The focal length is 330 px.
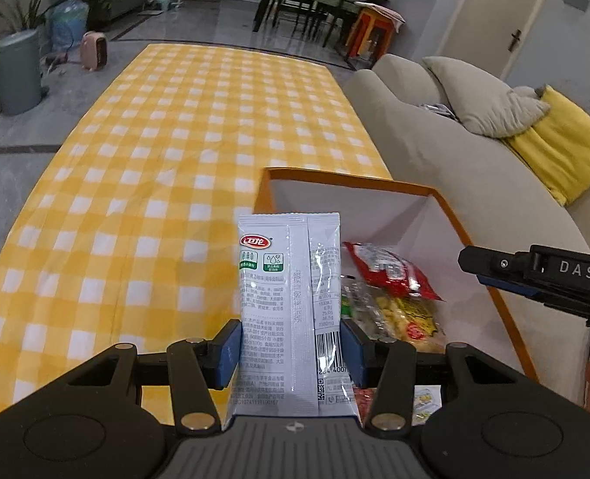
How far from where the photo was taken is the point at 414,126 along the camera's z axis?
0.850 meters

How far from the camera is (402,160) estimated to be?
81.4 cm

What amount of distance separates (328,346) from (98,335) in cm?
23.3

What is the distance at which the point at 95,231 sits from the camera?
32.5 centimetres

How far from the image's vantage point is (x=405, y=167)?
795 millimetres

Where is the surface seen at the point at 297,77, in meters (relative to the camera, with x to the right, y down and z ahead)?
(0.007, -0.441, 0.803)

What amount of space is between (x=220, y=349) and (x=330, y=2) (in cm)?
329.5

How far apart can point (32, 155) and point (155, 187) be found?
3.244 feet

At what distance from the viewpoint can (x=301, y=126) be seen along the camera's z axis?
23.69 inches

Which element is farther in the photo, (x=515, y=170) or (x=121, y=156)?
(x=515, y=170)

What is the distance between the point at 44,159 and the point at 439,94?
57.54 inches

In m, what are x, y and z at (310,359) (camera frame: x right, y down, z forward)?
(0.007, 0.051, 0.132)

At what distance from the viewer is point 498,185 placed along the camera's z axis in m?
0.708

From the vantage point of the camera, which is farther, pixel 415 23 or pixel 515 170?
pixel 415 23

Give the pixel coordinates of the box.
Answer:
[461, 279]

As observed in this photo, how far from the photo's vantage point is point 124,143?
443mm

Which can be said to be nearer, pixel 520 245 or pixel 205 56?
pixel 520 245

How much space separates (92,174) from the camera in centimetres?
38.2
